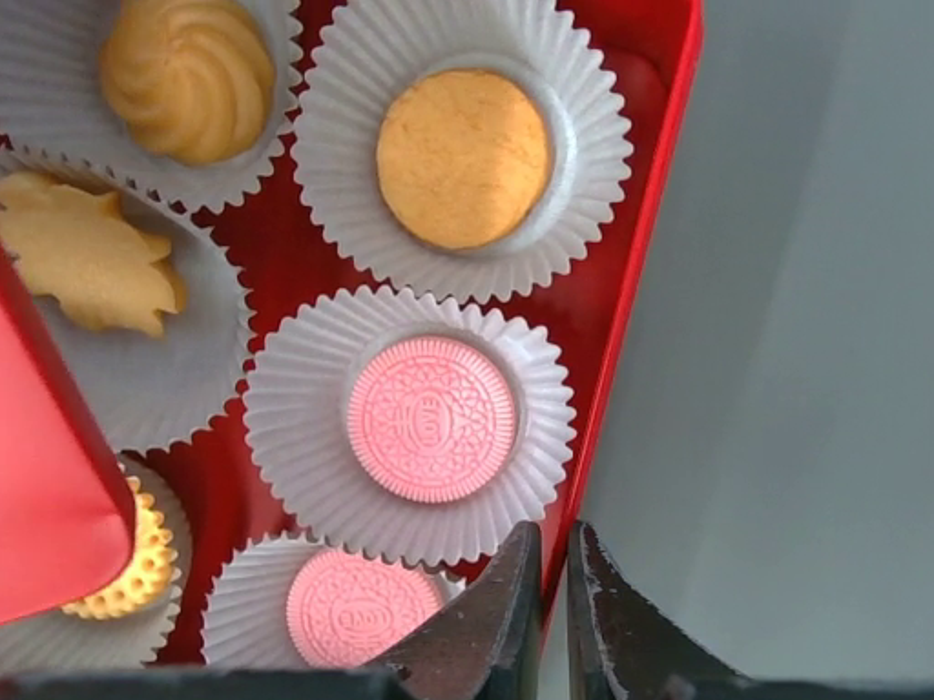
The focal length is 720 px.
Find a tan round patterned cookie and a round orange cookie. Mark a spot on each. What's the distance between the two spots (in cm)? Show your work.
Tan round patterned cookie: pixel (145, 580), depth ≈ 19.4 cm
Round orange cookie: pixel (466, 148), depth ≈ 16.3 cm
Difference in the image plane ≈ 14.0 cm
Depth difference = 19.4 - 16.3 = 3.1 cm
Total distance = √(difference in the image plane² + depth difference²) = √(14.0² + 3.1²) = 14.3 cm
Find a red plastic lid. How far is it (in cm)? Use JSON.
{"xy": [59, 498], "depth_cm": 11.1}
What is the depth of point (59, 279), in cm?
17.3
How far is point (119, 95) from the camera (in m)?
0.16
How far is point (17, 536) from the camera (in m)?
0.11
